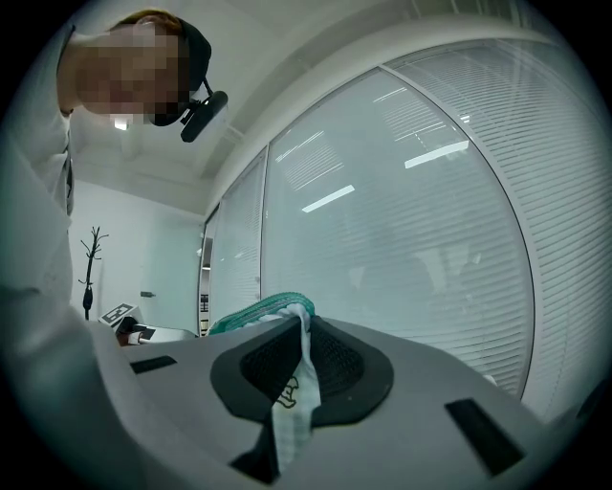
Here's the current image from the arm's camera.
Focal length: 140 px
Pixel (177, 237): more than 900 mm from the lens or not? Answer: Yes
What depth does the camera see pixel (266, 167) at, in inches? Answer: 40.7 in, roughly.
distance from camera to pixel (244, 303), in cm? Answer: 87.3 cm from the camera.
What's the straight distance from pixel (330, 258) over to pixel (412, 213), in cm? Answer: Estimated: 32.2 cm.
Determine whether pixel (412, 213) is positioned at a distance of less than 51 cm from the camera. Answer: Yes
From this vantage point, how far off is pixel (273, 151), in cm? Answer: Looks like 105.1 cm.
